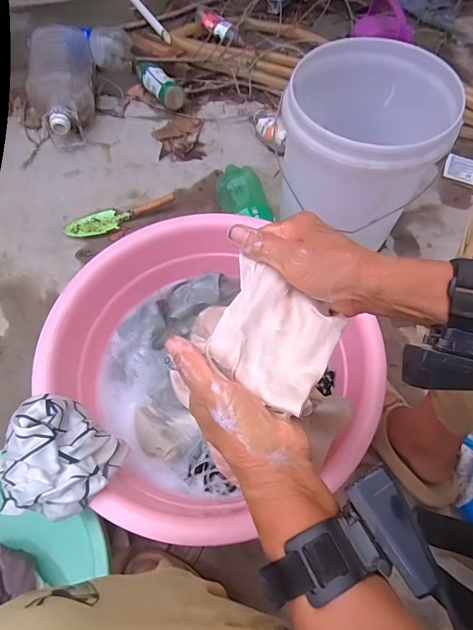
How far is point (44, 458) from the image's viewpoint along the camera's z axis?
42.4 cm

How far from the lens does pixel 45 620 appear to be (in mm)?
168

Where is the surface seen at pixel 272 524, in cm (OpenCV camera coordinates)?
(2.3, 13.4, 24.0)

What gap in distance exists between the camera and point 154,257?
0.641 meters

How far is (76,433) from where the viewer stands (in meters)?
0.461

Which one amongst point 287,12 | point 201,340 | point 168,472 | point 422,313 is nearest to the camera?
point 422,313

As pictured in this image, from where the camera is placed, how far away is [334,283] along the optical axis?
11.14 inches

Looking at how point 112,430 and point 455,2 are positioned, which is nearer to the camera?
point 112,430

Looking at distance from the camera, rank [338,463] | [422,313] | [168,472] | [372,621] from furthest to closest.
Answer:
[168,472], [338,463], [422,313], [372,621]

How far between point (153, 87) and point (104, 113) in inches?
6.11

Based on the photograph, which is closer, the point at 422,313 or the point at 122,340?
the point at 422,313

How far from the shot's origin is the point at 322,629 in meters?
0.205

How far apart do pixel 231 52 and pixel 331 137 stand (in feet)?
2.543

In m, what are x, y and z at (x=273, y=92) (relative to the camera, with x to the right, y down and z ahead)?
(0.106, -0.642, 1.084)

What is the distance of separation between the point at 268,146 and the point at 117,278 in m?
0.596

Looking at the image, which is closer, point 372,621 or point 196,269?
point 372,621

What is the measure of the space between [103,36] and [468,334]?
1249 millimetres

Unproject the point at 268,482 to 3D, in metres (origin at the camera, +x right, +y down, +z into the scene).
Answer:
(0.021, 0.111, 0.249)

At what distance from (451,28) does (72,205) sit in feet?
4.442

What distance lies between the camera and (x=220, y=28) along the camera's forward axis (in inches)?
44.87

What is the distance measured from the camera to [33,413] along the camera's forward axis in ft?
1.444

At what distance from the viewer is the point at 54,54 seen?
3.107ft

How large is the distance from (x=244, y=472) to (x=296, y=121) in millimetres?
542
